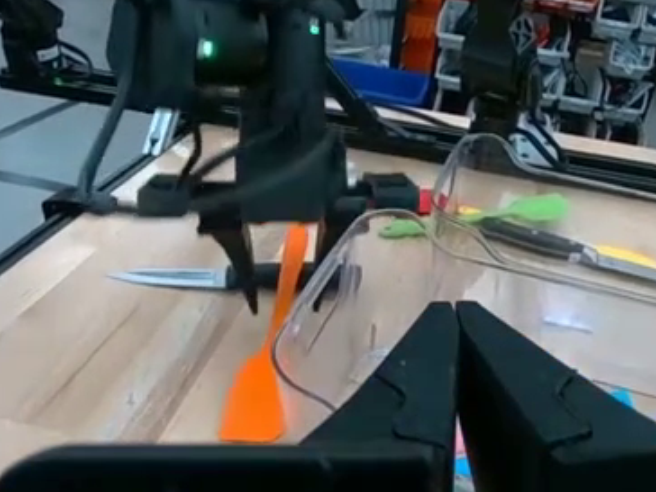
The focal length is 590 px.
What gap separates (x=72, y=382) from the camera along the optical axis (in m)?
0.384

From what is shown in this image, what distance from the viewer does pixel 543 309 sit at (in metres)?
0.465

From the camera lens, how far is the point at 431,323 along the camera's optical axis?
0.302ft

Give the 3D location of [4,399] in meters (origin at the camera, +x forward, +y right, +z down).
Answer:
(0.372, -0.192, 0.091)

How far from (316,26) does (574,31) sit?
2.207 m

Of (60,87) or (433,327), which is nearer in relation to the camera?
(433,327)

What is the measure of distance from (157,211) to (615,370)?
0.339 metres

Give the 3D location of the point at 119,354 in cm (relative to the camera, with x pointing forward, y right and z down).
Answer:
(40.7, -13.7, 7.2)

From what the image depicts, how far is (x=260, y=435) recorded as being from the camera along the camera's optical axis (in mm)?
352

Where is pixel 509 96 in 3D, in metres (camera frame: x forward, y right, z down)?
(0.624, 0.205, -0.169)

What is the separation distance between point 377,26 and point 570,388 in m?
3.029

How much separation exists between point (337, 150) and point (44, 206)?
0.328 metres

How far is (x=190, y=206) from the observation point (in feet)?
1.226

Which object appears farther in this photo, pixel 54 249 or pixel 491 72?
pixel 491 72

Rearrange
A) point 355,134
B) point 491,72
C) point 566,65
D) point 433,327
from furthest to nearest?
point 566,65 → point 355,134 → point 491,72 → point 433,327

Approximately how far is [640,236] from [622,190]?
0.090 metres

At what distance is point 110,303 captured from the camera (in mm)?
452

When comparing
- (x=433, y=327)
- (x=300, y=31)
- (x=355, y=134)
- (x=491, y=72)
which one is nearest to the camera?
(x=433, y=327)

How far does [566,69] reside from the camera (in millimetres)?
2220

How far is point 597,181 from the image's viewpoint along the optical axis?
66.2 cm

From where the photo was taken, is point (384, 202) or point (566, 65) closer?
point (384, 202)

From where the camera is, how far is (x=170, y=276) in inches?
18.93

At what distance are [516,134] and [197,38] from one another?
474 mm
